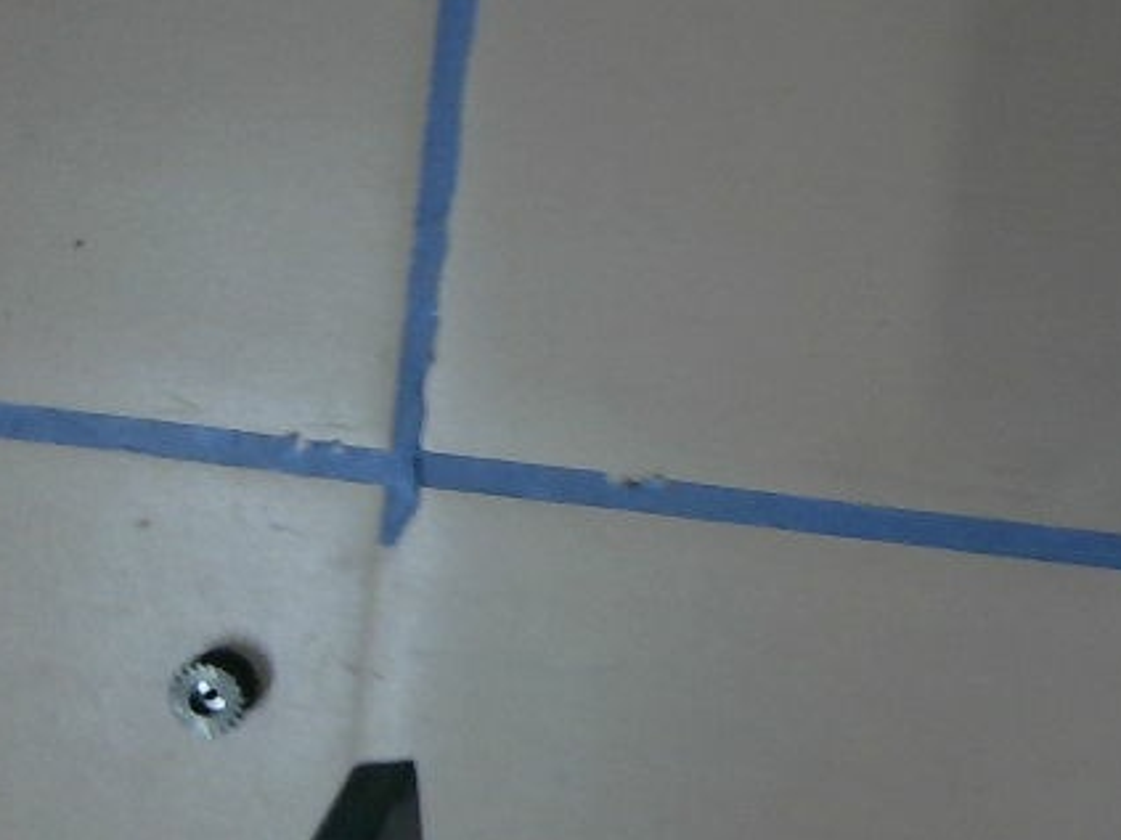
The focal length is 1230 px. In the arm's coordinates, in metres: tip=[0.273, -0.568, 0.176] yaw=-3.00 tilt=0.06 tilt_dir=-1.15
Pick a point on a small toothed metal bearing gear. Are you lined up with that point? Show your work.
Small toothed metal bearing gear: pixel (218, 687)
Going straight down, the gripper lands at: (754, 515)
Error right in the picture ≈ -0.150 m
Error up in the picture ≈ -0.045 m
Picture right, in the arm's axes = (cos(yaw), sin(yaw)) = (cos(-3.00), sin(-3.00)) = (-0.990, -0.141)
Picture up, in the arm's axes = (-sin(yaw), cos(yaw)) = (0.141, -0.990)
Move = error right × picture right + error up × picture up = -0.150 × (-0.990, -0.141) + (-0.045) × (0.141, -0.990) = (0.142, 0.066) m
Target = tip + move = (0.273, -0.568) + (0.142, 0.066) = (0.415, -0.502) m
Distance to move = √(0.142² + 0.066²) = 0.157 m
Lined up (within 0.02 m)? 0.157 ≥ 0.02, so no
